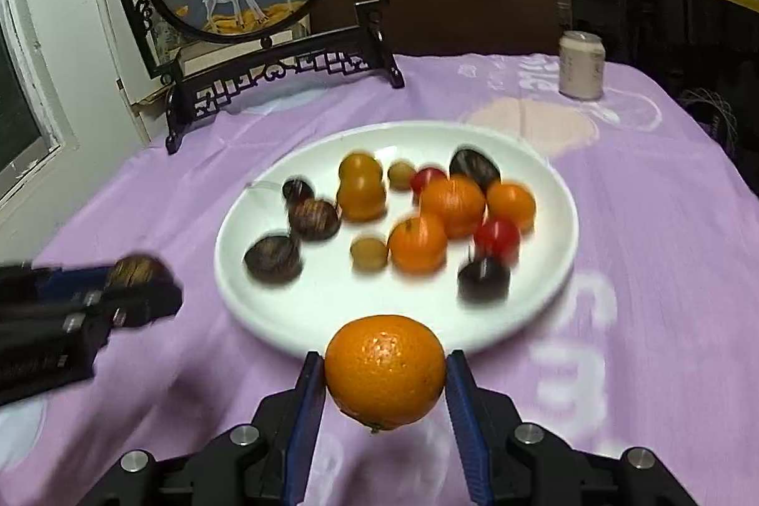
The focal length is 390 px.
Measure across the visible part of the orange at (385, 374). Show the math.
True size ≈ 3.6 cm
Endpoints: (380, 315), (391, 430)
Size in the image = sqrt((391 - 380)^2 + (430 - 315)^2) = 116 px
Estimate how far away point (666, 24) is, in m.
1.66
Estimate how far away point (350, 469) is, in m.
0.17
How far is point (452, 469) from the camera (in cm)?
16.3
